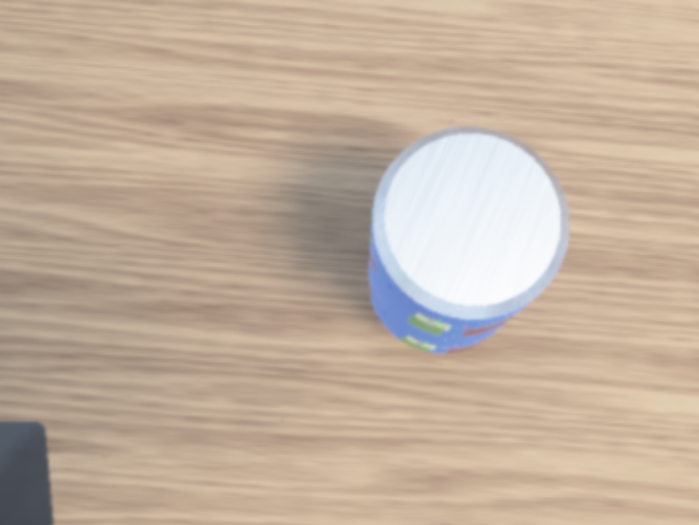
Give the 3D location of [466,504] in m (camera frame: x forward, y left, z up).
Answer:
(0.402, -0.051, -0.104)

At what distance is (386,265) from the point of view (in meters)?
0.301

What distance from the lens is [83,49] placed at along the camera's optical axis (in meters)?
0.444

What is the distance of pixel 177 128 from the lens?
436 millimetres

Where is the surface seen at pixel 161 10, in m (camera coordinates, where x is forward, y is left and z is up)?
(0.447, 0.090, 0.121)

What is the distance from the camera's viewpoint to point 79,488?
15.96 inches

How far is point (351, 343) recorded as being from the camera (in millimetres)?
416

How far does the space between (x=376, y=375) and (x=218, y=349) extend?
7.0 cm

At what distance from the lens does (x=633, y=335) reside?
415mm

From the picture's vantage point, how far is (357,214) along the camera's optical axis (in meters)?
0.427

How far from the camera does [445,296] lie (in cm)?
29.6
